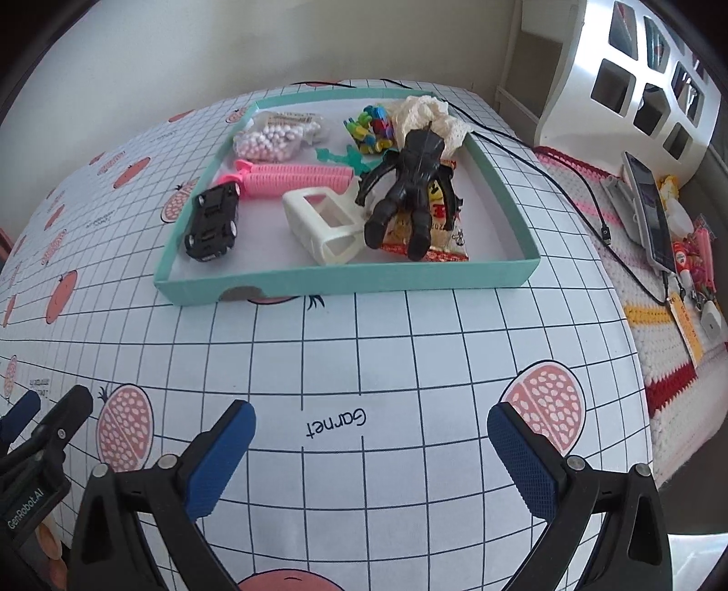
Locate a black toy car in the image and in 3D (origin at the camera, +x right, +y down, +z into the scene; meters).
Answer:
(213, 223), at (-0.101, -0.063, 0.153)

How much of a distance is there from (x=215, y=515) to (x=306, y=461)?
0.06m

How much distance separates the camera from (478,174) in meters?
0.20

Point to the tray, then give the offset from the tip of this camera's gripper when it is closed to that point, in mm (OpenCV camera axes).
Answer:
[346, 280], offset (-13, -57, 13)

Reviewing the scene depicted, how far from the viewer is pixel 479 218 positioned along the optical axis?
187 millimetres

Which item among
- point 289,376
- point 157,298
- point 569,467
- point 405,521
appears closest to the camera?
point 569,467

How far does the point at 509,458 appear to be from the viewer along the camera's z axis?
0.270ft

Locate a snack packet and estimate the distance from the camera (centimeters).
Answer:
(442, 237), 15.3 centimeters

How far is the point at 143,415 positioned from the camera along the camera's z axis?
12.2cm

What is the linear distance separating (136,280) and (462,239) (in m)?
0.24

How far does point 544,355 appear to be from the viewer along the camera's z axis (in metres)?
0.14

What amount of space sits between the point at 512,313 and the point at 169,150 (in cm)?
45.8

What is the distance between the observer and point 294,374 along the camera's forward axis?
13.8cm

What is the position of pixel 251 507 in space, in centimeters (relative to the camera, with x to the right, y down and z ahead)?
(-5.8, 9.2, 10.6)

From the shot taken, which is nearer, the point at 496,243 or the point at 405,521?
the point at 405,521

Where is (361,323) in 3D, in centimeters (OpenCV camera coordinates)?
(-0.4, 0.1, 15.2)

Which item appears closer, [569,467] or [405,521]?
[569,467]

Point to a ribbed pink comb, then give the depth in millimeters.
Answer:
[296, 178], 173 millimeters

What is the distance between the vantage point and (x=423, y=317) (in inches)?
6.05

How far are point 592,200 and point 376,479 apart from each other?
1.195ft

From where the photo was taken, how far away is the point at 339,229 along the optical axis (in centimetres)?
14.1
